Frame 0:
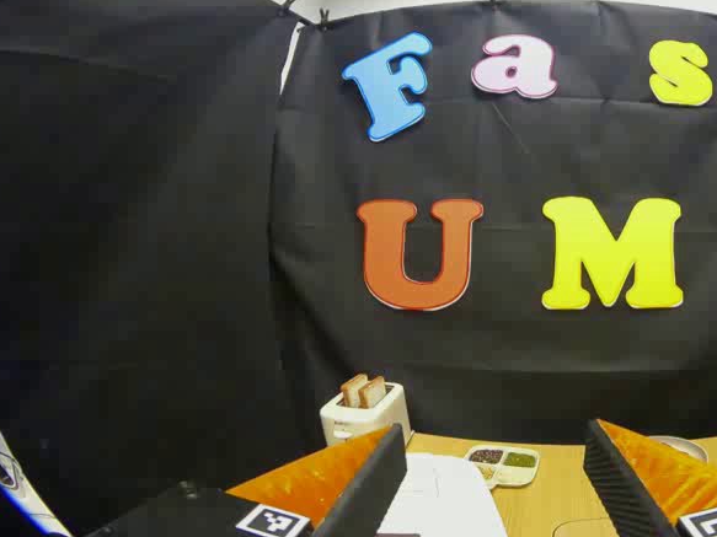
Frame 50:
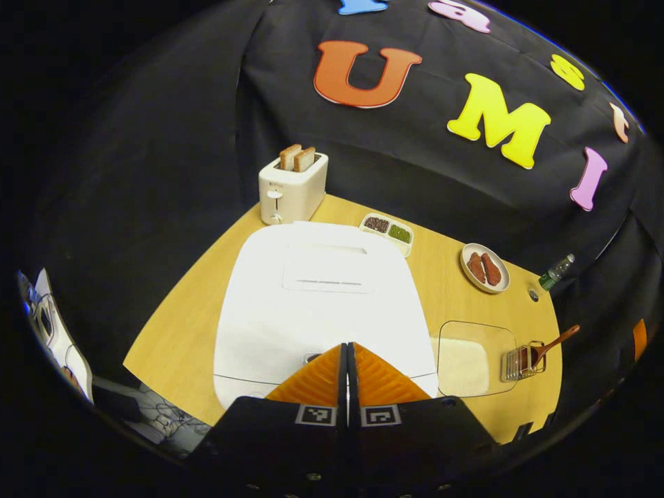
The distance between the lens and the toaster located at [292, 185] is 417 mm.
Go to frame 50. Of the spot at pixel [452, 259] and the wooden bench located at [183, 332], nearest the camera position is the wooden bench located at [183, 332].
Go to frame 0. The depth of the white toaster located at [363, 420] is 629 mm.
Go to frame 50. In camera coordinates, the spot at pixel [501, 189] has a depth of 535 mm.
